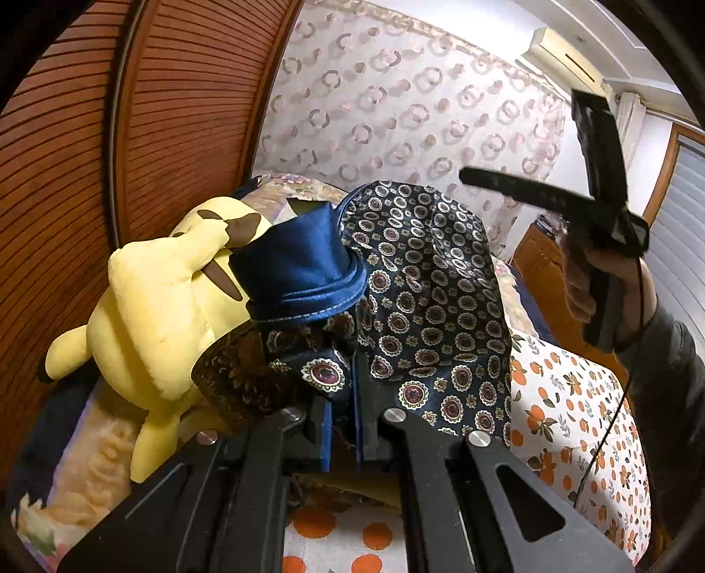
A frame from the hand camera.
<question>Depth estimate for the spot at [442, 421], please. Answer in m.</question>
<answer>About 0.127 m</answer>
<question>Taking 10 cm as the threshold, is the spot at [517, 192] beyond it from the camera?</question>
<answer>Yes</answer>
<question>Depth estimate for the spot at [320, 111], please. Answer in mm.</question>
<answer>About 1531 mm</answer>
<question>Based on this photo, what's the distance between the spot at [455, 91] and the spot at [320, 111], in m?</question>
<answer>About 0.933 m</answer>
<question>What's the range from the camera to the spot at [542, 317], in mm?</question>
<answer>About 1023 mm</answer>
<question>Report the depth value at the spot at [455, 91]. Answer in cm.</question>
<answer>About 133.1 cm</answer>
